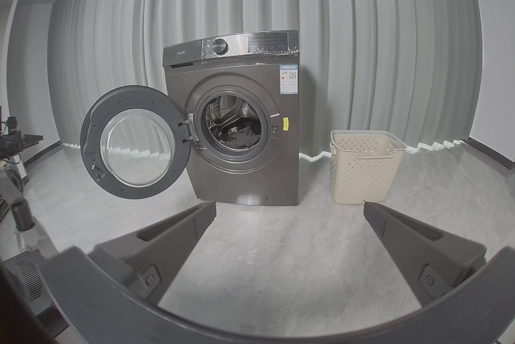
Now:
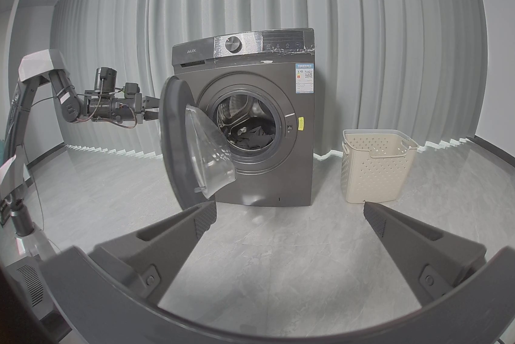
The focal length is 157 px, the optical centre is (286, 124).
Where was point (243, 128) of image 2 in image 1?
[234, 128]
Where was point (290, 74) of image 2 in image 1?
[275, 75]
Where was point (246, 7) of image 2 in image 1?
[238, 9]
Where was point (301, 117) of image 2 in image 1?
[285, 118]
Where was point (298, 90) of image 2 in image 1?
[282, 91]
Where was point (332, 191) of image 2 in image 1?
[321, 191]
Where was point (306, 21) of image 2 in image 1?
[297, 23]
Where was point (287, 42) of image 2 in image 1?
[271, 43]
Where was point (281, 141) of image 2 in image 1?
[266, 141]
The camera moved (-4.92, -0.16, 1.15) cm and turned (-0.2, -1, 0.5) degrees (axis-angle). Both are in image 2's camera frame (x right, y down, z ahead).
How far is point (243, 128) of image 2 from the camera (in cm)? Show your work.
Same point in image 1: (234, 128)
Lens distortion: small
With the camera's turn undone = (234, 128) rotated by (0.2, 1, -0.5) degrees = (237, 128)
Shift in x = 237 - 243 = -6 px, too small to triangulate
Depth by eye ≈ 93.2 cm
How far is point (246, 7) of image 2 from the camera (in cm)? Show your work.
Same point in image 1: (238, 9)
Lens distortion: too large to triangulate
Depth by eye ≈ 91.3 cm
